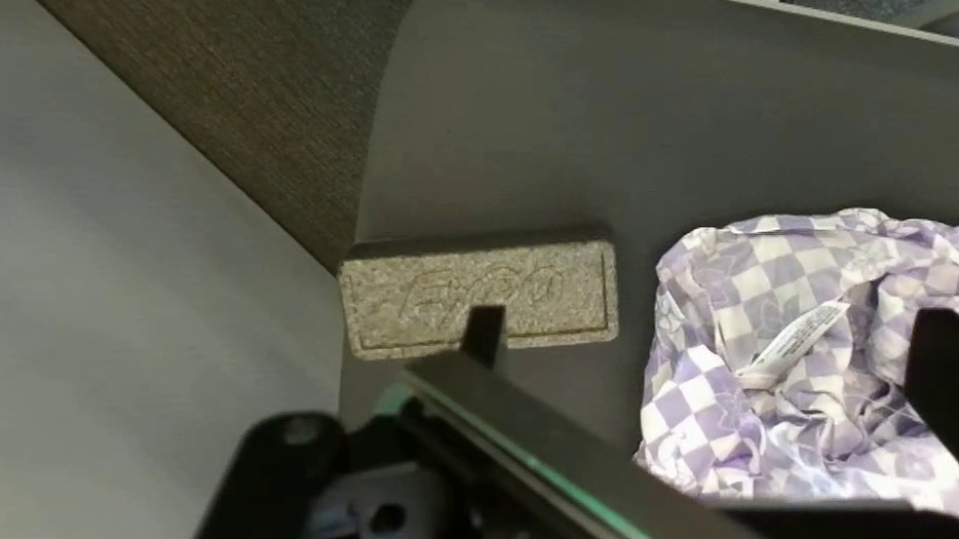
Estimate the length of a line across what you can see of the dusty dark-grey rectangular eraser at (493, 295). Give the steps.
True size ≈ 12.6 cm
Endpoints: (343, 303), (616, 290)
Apparent size = √((616 − 343)² + (303 − 290)²) = 273 px
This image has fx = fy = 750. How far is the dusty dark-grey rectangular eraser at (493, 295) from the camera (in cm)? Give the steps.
Distance = focal length × true size ÷ apparent size = 750 × 12.6 ÷ 273 = 34.6 cm
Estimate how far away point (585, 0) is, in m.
0.349
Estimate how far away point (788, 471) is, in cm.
35.3
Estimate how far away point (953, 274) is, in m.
0.350
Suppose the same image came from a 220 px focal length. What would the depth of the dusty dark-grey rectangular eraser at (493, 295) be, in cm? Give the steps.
Distance = focal length × true size ÷ apparent size = 220 × 12.6 ÷ 273 = 10.2 cm
